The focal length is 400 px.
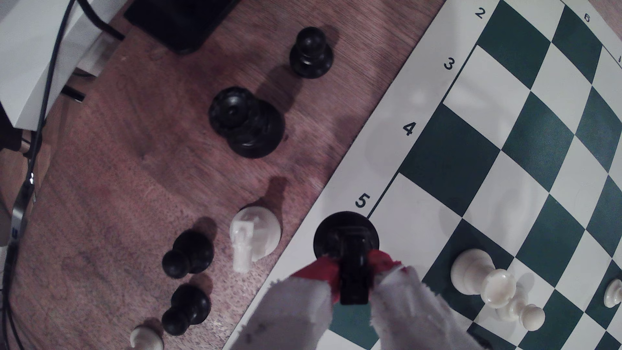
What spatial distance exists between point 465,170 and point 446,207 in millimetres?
19

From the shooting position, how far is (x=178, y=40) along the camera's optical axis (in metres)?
0.164

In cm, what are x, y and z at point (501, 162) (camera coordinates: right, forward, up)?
(8.3, 17.4, 1.0)

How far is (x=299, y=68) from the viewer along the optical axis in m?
0.166

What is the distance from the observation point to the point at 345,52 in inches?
6.75

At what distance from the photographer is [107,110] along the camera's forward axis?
0.549 ft

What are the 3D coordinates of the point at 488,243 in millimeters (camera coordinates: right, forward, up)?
(77, 175, -29)

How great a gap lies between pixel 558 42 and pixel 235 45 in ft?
0.573

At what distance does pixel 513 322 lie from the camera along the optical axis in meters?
0.177

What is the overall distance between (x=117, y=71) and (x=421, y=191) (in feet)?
0.520

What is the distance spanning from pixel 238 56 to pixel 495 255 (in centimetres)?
15.3

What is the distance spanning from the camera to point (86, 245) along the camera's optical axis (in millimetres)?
168

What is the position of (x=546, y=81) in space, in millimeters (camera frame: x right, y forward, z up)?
(117, 175, 54)

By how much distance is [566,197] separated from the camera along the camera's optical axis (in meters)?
0.176

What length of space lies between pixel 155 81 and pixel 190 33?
0.093ft

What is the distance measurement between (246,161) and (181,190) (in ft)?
0.107

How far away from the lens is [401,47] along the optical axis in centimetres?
17.3

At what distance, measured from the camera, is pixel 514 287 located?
0.465 feet
